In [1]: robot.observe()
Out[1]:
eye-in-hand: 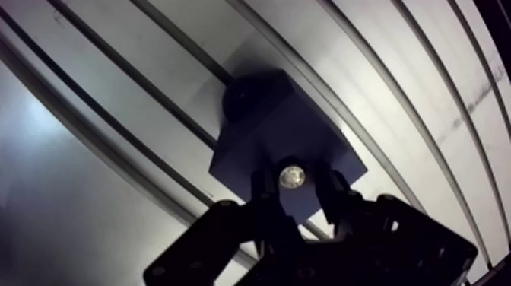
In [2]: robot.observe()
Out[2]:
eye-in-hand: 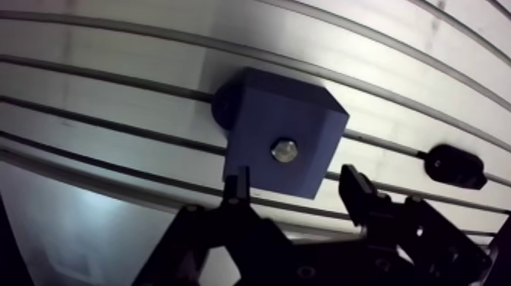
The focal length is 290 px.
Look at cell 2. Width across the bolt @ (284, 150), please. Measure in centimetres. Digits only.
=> 1.7
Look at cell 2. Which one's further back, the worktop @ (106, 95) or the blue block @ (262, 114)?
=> worktop
